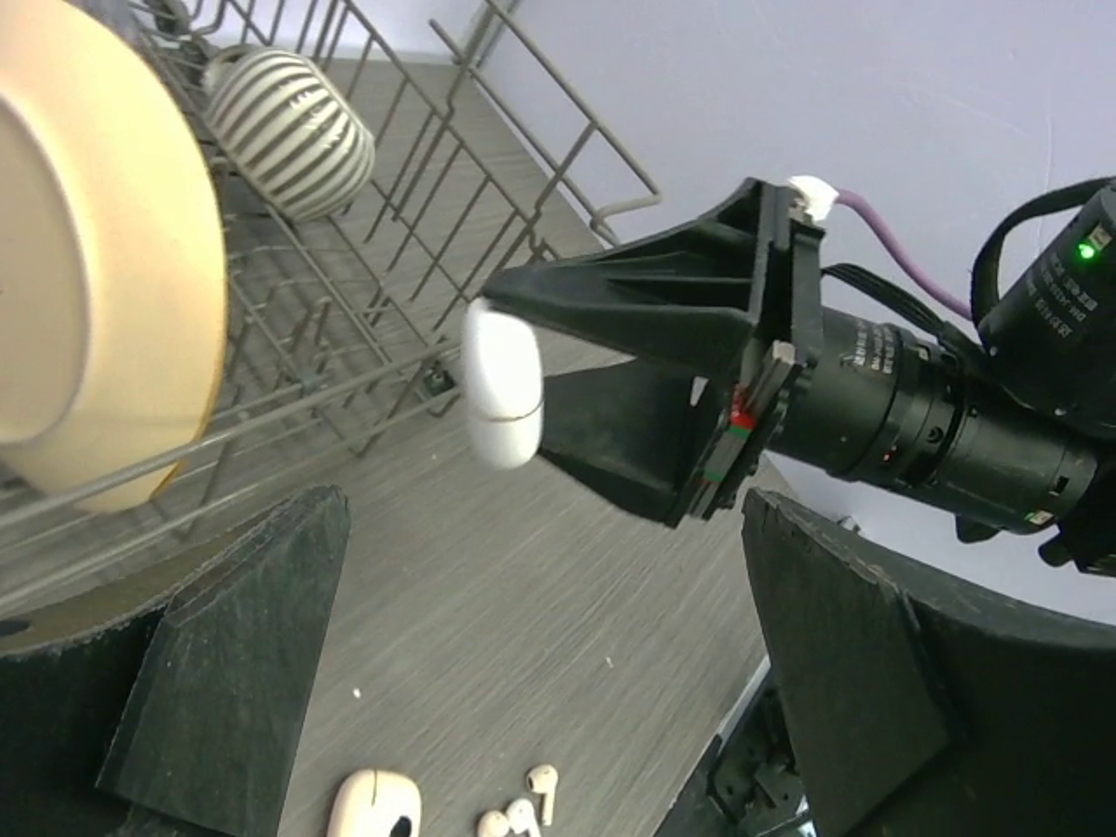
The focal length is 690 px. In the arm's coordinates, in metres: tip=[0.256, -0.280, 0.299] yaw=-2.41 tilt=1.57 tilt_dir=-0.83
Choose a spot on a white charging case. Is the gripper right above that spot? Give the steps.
White charging case: at (503, 384)
Spot straight below the gripper: (241, 774)
Error right in the image ≈ -0.003 m
Error up in the image ≈ 0.051 m
Image right, in the arm's axes = (cos(yaw), sin(yaw)) = (cos(-2.41), sin(-2.41)) = (-0.744, -0.668)
Image up, in the arm's axes = (-sin(yaw), cos(yaw)) = (0.668, -0.744)
Move = error right × image right + error up × image up = -0.003 × (-0.744, -0.668) + 0.051 × (0.668, -0.744) = (0.036, -0.036) m
Goal = tip + move = (0.256, -0.280) + (0.036, -0.036) = (0.292, -0.316) m
Length of the move = √(0.036² + (-0.036)²) = 0.051 m
Lined up (within 0.02 m)? 0.051 ≥ 0.02, so no
